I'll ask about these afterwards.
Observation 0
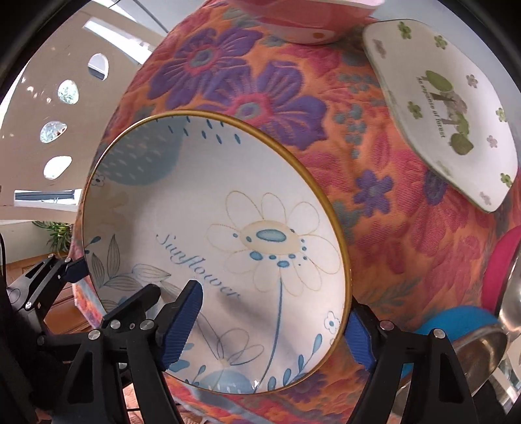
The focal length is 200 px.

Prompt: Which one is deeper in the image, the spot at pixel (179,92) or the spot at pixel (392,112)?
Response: The spot at pixel (179,92)

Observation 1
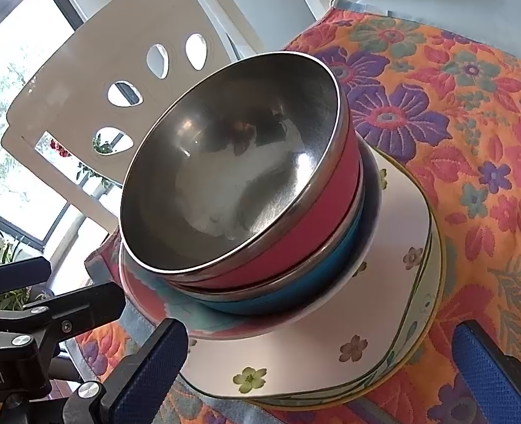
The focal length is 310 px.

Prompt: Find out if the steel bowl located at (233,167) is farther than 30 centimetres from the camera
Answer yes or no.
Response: No

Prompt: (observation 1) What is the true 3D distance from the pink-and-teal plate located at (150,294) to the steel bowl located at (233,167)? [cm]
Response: 7.6 centimetres

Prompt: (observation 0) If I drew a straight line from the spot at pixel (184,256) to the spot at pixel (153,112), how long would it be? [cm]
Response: 12.6 centimetres

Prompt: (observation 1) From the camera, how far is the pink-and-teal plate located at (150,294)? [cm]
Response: 13.9 centimetres

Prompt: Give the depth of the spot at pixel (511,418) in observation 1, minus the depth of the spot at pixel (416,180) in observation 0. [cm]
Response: -5.2 centimetres

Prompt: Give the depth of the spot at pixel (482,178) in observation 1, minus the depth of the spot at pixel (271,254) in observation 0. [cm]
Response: 9.3 centimetres

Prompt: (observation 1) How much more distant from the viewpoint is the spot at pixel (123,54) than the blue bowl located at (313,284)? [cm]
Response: 21.1 centimetres

